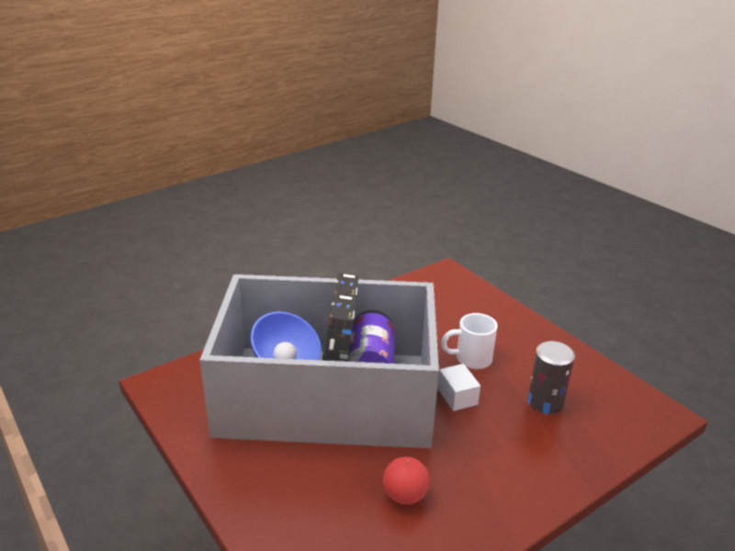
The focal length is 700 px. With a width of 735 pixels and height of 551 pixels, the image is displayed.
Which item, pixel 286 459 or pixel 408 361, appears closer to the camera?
pixel 286 459

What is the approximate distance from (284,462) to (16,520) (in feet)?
3.483

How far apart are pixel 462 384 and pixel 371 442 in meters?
0.200

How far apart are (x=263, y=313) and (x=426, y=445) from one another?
1.350 ft

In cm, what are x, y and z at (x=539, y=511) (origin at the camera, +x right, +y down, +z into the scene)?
(26.7, 36.7, 109.0)

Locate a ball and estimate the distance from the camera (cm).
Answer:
(285, 351), 126.3 cm

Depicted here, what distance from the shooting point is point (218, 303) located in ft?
8.798

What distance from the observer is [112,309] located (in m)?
2.630

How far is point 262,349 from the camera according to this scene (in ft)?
4.244

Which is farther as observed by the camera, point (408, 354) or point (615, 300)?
point (615, 300)

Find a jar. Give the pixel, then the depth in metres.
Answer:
[372, 338], 1.244 metres

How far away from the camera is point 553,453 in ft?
3.922

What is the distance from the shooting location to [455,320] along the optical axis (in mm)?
1522

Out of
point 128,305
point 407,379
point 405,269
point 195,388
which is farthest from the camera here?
point 405,269

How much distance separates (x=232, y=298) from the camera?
1.286 m

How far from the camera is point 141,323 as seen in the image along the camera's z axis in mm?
2560

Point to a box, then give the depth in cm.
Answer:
[341,318], 114.7 cm

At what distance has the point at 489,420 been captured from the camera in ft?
4.135

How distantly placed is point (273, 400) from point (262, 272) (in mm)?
1758

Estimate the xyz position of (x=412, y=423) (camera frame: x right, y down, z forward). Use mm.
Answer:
(76, 247, 1171)
